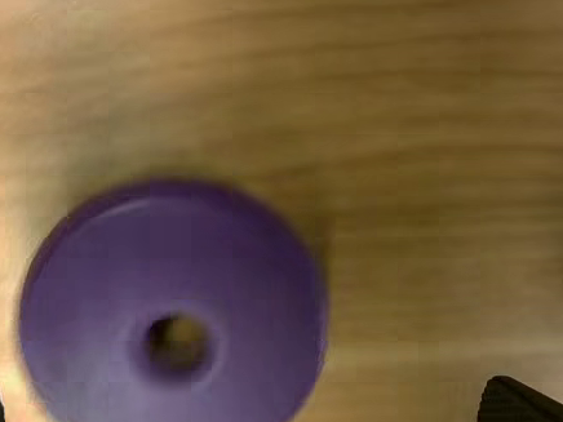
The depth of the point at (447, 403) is 15 cm.
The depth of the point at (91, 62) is 12 cm.
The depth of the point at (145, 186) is 12 cm.
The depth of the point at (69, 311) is 11 cm.
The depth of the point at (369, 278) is 14 cm.
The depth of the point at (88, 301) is 11 cm.
